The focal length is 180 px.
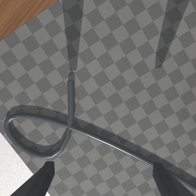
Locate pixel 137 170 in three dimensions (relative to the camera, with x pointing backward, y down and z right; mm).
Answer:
(-179, 73, 40)

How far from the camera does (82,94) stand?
166mm

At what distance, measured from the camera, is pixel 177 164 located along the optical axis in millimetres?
178

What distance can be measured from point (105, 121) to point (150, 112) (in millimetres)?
45

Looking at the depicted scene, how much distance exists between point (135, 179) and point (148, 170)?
17 millimetres

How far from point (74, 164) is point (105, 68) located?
0.326 feet

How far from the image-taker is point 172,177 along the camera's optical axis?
0.106 metres

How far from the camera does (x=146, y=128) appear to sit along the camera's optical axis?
0.562 feet

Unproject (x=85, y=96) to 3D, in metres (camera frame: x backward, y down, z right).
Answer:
(-0.167, -0.001, -0.012)

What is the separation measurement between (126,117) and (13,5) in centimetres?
14.0

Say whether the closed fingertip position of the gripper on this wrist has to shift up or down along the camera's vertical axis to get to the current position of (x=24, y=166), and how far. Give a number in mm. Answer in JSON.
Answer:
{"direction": "down", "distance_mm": 380}

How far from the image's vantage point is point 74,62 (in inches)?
6.36

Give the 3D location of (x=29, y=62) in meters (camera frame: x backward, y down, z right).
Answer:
(-0.162, -0.032, -0.061)

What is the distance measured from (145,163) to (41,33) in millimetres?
158

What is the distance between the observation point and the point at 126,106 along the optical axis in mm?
168

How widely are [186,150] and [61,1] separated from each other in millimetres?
182

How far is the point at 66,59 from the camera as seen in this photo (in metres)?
0.161

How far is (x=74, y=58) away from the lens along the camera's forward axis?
0.161 metres

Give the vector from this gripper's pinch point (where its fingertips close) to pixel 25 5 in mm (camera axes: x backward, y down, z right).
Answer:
(-30, -129, -66)

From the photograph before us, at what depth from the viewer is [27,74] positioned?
0.164m

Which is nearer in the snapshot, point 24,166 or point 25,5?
point 25,5
